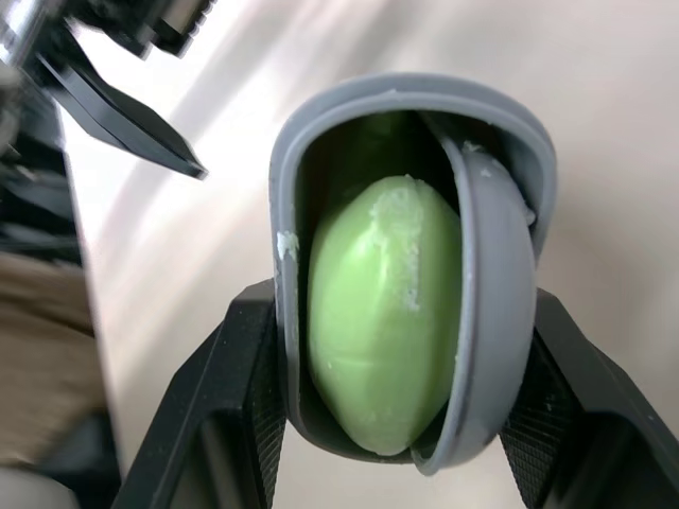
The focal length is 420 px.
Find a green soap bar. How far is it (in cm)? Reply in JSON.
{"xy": [385, 270], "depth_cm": 5.5}
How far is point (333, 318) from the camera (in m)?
0.060
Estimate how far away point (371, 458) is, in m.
0.075
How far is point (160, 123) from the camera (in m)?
0.156
